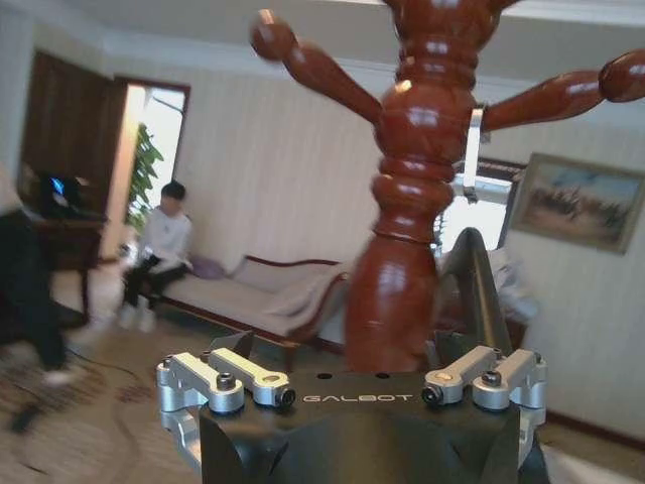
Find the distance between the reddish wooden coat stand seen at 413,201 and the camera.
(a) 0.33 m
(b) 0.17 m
a
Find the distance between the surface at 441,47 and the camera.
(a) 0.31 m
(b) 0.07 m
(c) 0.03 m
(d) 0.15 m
a
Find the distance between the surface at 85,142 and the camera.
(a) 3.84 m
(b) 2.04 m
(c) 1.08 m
a
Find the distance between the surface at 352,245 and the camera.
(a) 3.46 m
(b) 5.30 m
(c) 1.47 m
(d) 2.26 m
a
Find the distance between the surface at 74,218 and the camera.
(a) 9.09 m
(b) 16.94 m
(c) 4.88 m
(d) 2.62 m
d
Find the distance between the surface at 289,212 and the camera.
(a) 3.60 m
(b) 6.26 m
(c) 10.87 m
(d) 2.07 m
a
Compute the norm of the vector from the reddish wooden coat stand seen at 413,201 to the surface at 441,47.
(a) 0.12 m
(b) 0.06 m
a
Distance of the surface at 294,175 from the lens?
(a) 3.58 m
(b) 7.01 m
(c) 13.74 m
a
